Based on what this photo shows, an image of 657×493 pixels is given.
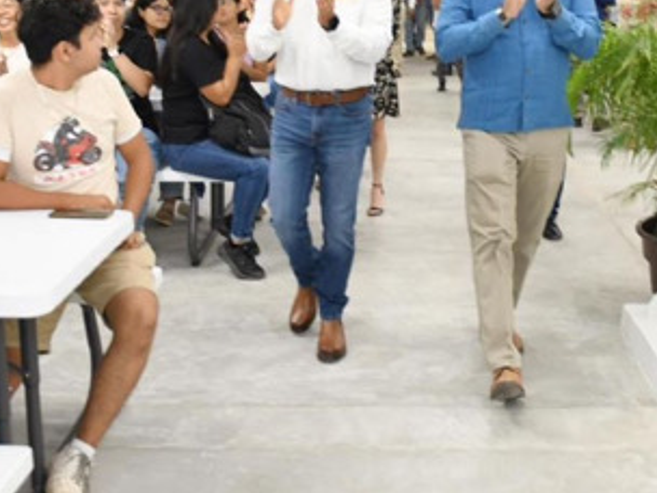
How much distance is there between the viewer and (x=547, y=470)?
2878 mm

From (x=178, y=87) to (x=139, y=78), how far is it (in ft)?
1.09

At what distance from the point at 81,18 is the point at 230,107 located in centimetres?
190

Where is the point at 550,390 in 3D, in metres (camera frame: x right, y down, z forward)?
(0.72, 0.47, 3.39)

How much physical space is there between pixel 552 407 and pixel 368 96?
48.0 inches

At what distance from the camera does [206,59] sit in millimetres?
4524

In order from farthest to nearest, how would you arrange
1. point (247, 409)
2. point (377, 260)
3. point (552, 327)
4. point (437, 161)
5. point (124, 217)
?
point (437, 161)
point (377, 260)
point (552, 327)
point (247, 409)
point (124, 217)

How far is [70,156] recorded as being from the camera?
288cm

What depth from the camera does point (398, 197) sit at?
20.1 ft

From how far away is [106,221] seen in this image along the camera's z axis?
2699 millimetres

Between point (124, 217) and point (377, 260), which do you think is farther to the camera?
point (377, 260)

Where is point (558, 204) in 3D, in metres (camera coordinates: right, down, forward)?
(1.22, -0.22, 5.43)

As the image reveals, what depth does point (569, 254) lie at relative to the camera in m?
4.91

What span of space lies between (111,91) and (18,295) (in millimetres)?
964

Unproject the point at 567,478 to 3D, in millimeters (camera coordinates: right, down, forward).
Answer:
(648, 625, 2825)

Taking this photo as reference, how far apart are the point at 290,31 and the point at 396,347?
1.20 meters

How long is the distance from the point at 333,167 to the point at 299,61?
38cm

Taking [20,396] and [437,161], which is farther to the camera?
[437,161]

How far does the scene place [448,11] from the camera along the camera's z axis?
10.7 ft

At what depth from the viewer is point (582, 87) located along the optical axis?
3.70 meters

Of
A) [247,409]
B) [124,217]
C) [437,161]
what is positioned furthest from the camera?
[437,161]

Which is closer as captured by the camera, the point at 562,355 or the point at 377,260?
the point at 562,355

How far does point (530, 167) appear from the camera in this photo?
10.6 ft
